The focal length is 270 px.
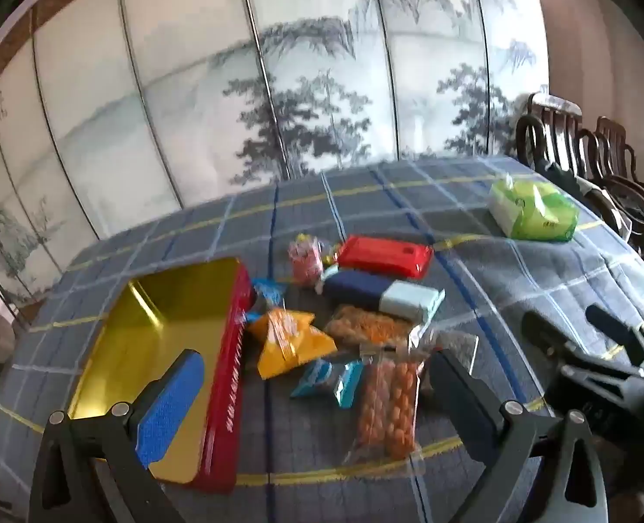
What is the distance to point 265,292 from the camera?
278 millimetres

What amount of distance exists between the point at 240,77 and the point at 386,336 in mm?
976

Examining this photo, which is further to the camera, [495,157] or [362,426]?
[495,157]

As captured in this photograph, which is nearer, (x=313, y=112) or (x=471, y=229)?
(x=471, y=229)

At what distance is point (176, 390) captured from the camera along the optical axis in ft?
0.250

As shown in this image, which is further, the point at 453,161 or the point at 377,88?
the point at 377,88

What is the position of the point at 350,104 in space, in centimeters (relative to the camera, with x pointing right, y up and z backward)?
(11.5, 61.8, -91.6)

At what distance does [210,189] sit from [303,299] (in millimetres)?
928

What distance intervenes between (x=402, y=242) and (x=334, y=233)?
0.103 meters

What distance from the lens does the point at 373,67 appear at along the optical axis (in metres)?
0.841

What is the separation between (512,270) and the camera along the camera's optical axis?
0.262 metres

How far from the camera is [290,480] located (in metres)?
0.141

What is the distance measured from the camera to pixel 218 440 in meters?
0.142

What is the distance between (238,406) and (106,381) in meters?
0.167

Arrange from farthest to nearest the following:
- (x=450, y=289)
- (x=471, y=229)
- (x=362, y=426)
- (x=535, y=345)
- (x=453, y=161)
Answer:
(x=453, y=161)
(x=471, y=229)
(x=450, y=289)
(x=535, y=345)
(x=362, y=426)

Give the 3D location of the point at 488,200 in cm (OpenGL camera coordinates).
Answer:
(27.4, 10.3, -37.3)

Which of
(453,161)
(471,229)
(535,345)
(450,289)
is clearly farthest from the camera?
(453,161)

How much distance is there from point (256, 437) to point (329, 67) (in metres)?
1.074

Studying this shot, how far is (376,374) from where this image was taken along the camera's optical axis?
0.186 meters

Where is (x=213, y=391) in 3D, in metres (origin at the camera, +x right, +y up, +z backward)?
(-0.076, -0.090, -0.160)

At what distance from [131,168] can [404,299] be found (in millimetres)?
1180

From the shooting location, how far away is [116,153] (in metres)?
0.812

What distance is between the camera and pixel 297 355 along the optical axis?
21.1 centimetres
